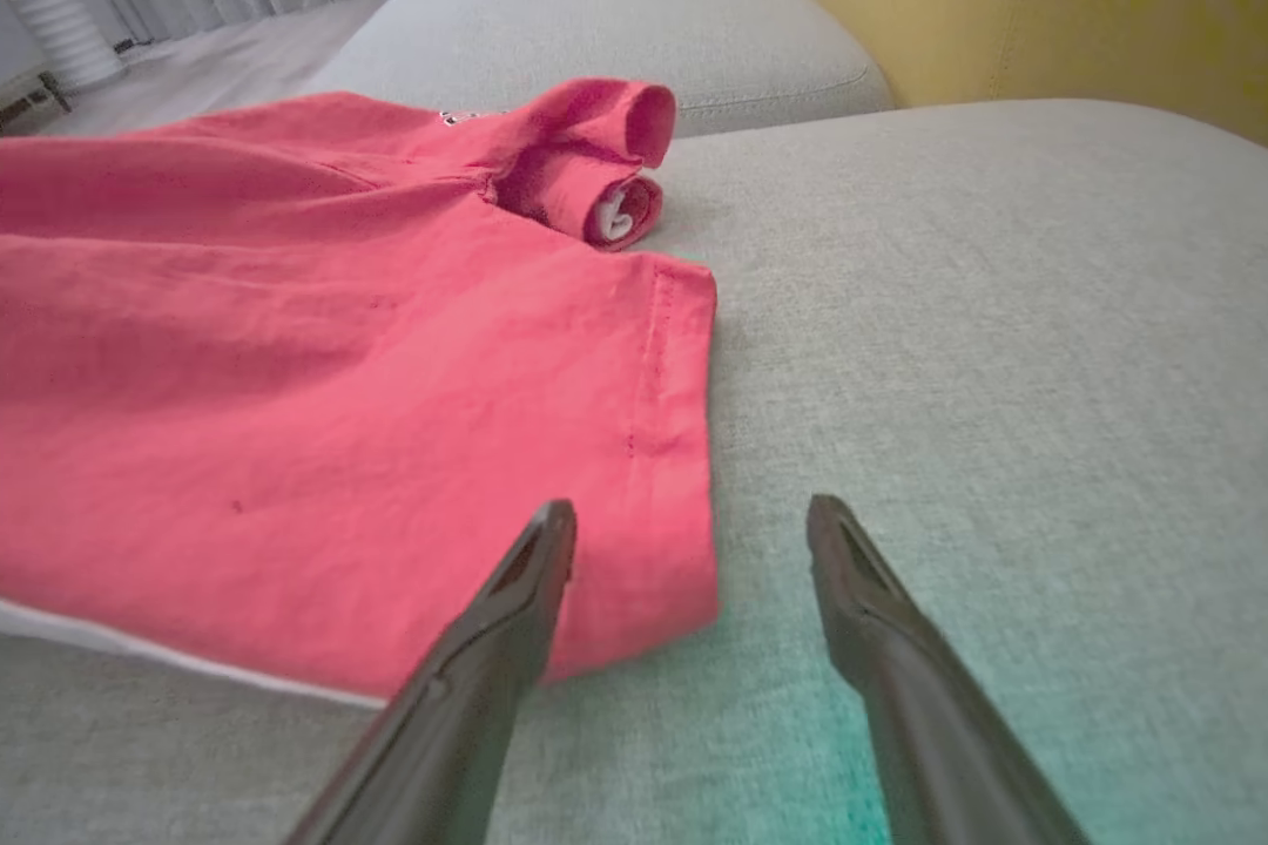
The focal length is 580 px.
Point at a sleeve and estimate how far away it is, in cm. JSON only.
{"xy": [582, 139], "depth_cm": 21.1}
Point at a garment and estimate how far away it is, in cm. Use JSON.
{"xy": [301, 350], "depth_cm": 16.1}
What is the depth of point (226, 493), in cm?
12.8
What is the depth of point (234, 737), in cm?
11.4
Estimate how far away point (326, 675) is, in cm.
11.0
